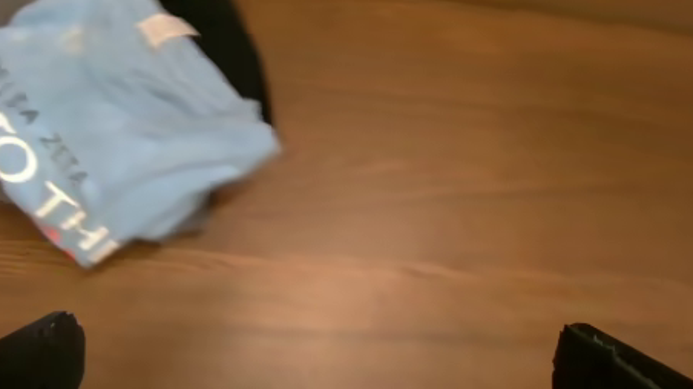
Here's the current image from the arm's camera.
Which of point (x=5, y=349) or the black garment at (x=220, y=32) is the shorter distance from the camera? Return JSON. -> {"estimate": "point (x=5, y=349)"}
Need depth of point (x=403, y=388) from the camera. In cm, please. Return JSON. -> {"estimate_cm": 51.0}
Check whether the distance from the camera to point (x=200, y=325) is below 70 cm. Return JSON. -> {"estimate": true}
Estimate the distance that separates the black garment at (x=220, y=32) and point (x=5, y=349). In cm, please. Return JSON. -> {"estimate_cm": 43.2}
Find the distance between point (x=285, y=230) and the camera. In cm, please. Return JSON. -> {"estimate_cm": 53.4}
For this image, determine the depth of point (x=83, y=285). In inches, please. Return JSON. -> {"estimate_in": 18.5}
